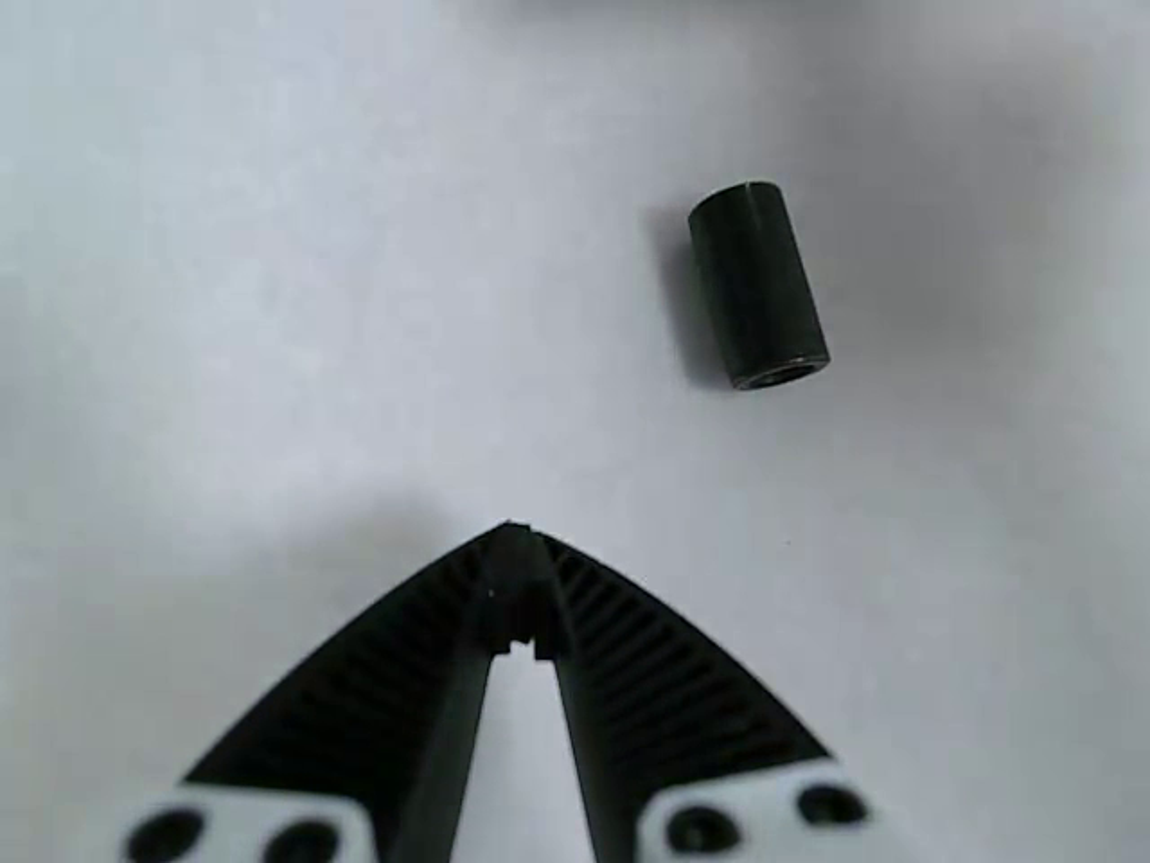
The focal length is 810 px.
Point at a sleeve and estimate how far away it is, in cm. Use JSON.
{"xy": [760, 284], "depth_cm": 14.4}
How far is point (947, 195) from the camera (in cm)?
16.0
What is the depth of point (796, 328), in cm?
14.3
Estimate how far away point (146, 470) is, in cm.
15.9
